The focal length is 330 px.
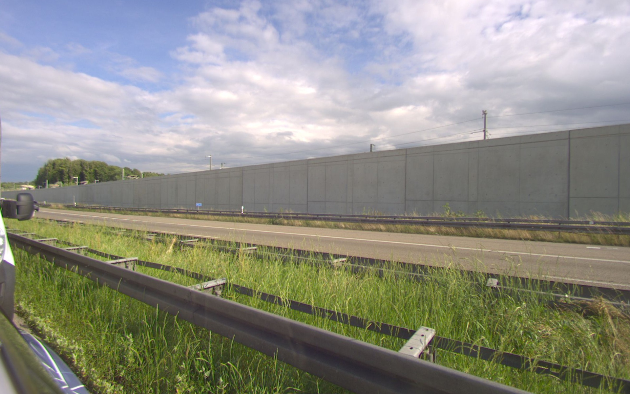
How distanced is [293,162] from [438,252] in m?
23.7

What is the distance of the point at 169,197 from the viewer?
49197mm

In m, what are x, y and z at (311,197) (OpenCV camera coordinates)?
(0.17, 0.17, 31.37)

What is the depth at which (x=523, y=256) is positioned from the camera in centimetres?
981

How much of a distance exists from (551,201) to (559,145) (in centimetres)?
324

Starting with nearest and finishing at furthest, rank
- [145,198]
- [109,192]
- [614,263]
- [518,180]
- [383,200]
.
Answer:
[614,263] → [518,180] → [383,200] → [145,198] → [109,192]

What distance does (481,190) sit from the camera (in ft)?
72.1

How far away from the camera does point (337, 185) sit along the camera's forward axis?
29.5m

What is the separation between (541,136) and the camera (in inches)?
784

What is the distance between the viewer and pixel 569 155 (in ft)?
62.5

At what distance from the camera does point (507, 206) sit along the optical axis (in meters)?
21.0

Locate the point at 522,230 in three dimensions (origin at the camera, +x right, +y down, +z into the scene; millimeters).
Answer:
(9909, 1564, 15280)

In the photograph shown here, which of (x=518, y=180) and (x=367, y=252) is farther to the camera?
(x=518, y=180)

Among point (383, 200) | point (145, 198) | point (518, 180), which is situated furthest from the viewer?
point (145, 198)

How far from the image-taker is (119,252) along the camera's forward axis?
22.3 feet

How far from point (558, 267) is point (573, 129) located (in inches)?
603

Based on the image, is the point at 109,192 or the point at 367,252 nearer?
the point at 367,252

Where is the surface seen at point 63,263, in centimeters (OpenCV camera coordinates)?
(-375, 99, 497)

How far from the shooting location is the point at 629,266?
8287 millimetres

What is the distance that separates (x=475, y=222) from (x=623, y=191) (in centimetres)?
792

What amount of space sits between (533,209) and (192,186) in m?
39.0

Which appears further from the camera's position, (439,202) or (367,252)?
(439,202)

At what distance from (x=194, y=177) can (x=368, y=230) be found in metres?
31.8
